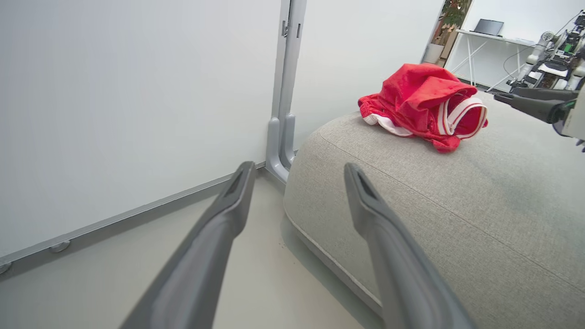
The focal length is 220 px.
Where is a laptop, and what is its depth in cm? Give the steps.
Position in the image: (488, 26)
Edges: (476, 24), (500, 29)
Apparent size = √((500 - 476)² + (29 - 24)²) = 25 px
Physical size ≈ 28.7 cm
Distance = focal length × physical size / apparent size = 220 × 28.7 / 25 = 252.6 cm
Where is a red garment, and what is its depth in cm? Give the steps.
Position in the image: (423, 106)
Edges: (382, 86), (483, 127)
Apparent size = √((483 - 382)² + (127 - 86)²) = 109 px
Physical size ≈ 18.0 cm
Distance = focal length × physical size / apparent size = 220 × 18.0 / 109 = 36.3 cm
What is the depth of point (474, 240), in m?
0.282
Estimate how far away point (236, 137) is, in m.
0.648
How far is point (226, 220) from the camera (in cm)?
7.9
